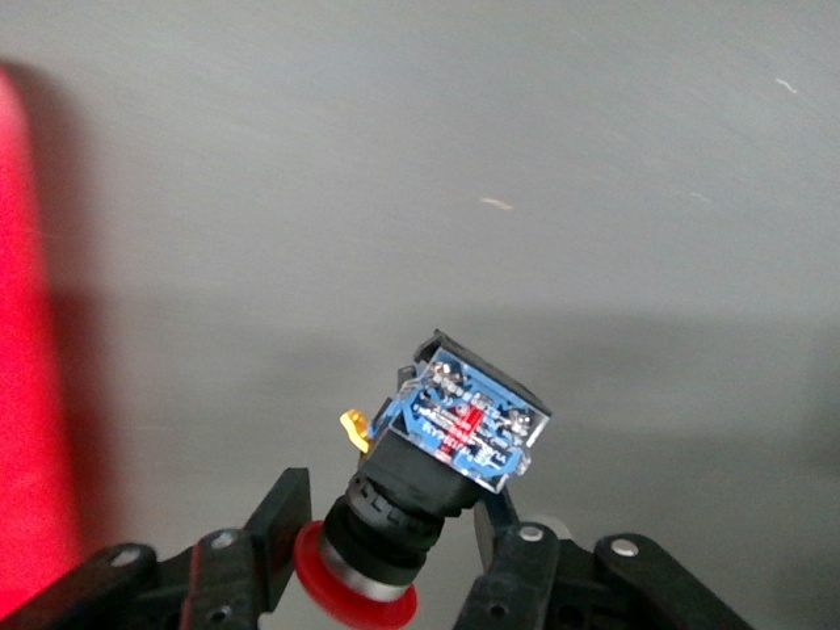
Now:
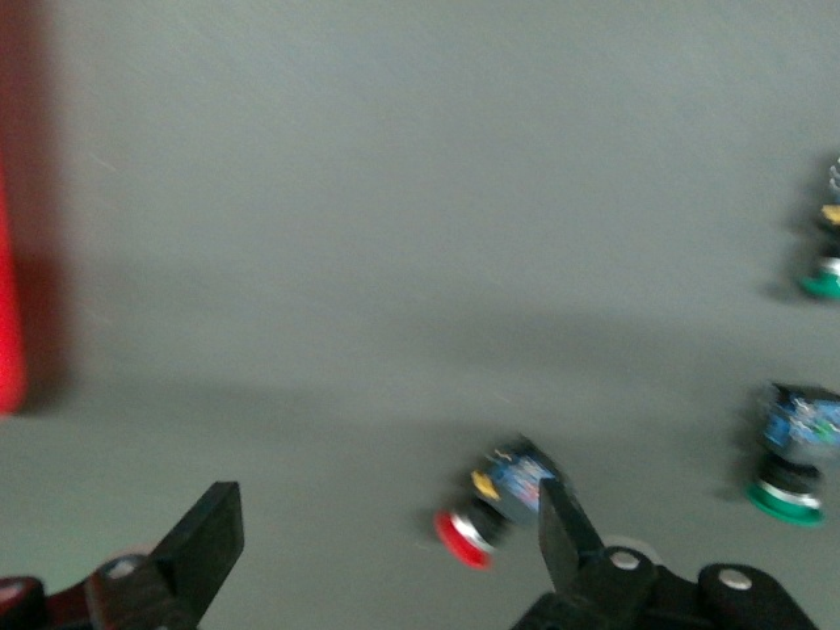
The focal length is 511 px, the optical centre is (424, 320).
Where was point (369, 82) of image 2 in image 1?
[396, 333]
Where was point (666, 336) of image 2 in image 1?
[726, 550]
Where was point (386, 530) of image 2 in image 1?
out of view
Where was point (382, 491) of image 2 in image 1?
out of view
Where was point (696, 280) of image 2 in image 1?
[753, 493]
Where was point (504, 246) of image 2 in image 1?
[546, 475]
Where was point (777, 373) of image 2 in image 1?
out of view
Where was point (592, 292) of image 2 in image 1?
[642, 512]
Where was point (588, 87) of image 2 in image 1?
[620, 319]
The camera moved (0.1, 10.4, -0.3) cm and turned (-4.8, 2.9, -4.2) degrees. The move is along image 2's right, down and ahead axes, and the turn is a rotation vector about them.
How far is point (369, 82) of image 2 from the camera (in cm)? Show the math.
Same point in image 1: (396, 333)
Lens distortion: small
Corrected for the turn = (396, 333) rotated by (4.8, -2.9, 4.2) degrees = (371, 287)
Parallax in y = 287 - 82 = 205 px
Pixels from centre = 287 - 320 = -33 px
Depth = (focal length × move down - pixels from centre × move ahead) / parallax = (511 × 10.4 - (-33) × (-0.3)) / 205 = (5314.4 - 9.9) / 205 = 5304.5 / 205 = 25.9 cm
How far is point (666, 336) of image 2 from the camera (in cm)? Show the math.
Same point in image 1: (726, 550)
Lens distortion: small
Corrected for the turn = (726, 550) rotated by (4.8, -2.9, 4.2) degrees = (668, 514)
Parallax in y = 514 - 336 = 178 px
Pixels from centre = 514 - 320 = 194 px
Depth = (focal length × move down - pixels from centre × move ahead) / parallax = (511 × 10.4 - 194 × (-0.3)) / 178 = (5314.4 - (-58.2)) / 178 = 5372.6 / 178 = 30.2 cm
